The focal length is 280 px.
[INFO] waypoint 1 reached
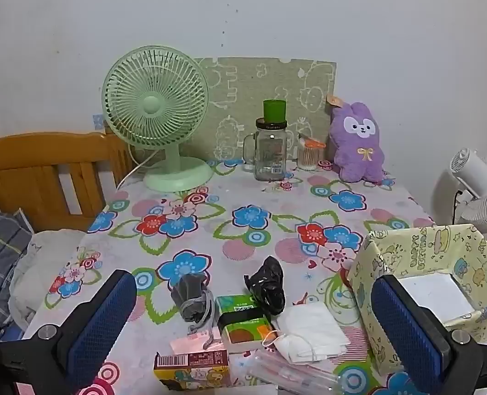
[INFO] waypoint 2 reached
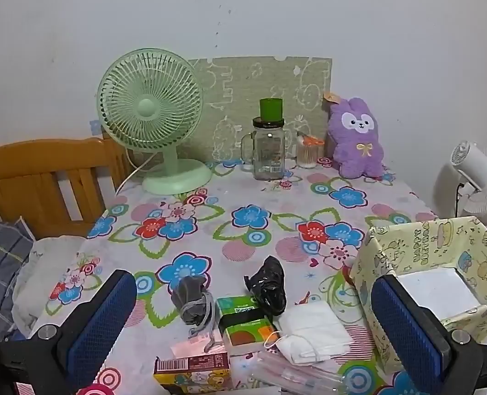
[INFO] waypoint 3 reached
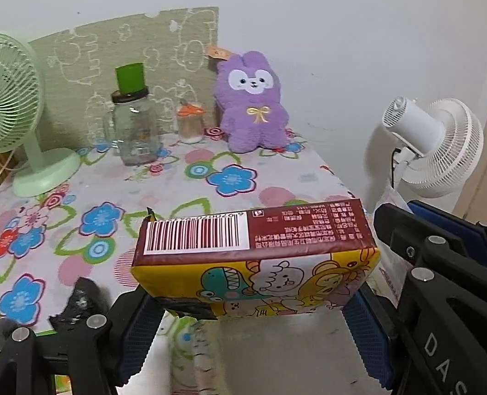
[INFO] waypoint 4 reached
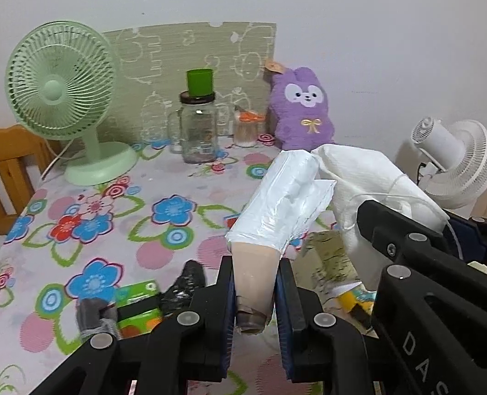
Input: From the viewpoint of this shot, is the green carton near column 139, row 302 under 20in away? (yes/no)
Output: yes
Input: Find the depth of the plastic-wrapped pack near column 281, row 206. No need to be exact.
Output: 5in
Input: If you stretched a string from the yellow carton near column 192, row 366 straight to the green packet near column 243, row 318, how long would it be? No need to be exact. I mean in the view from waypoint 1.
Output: 4in
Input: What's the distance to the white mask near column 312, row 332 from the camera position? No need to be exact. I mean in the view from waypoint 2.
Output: 11in
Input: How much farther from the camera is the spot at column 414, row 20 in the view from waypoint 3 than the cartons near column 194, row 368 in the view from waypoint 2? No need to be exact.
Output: 14in
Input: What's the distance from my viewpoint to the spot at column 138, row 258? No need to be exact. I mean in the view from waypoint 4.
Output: 14in
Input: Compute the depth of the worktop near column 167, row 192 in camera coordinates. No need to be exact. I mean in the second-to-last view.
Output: 17in
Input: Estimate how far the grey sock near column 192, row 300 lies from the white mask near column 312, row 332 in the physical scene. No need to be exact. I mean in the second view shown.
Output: 6in
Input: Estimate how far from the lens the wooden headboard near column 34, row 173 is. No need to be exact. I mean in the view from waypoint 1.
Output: 30in
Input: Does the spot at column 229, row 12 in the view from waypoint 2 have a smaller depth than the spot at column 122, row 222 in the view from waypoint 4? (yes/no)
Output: no
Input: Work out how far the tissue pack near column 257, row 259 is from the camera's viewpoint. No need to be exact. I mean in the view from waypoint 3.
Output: 3in
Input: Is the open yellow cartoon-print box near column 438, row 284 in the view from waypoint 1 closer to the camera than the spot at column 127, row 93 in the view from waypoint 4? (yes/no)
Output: yes
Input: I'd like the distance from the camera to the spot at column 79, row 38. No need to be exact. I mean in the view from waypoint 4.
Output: 13in
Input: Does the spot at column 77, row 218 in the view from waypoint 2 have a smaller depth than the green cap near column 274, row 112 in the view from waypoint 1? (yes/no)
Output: no
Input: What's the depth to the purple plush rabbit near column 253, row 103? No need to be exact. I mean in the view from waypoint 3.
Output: 20in
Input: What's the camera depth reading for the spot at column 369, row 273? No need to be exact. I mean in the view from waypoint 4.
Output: 5in
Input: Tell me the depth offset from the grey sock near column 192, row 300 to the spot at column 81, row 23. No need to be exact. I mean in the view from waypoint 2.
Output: 10in
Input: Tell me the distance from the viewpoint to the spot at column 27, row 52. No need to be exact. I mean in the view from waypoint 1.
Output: 23in
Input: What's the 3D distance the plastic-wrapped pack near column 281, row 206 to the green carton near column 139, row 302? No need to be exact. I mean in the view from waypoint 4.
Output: 9in
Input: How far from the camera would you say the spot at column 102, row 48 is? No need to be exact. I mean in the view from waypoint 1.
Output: 24in
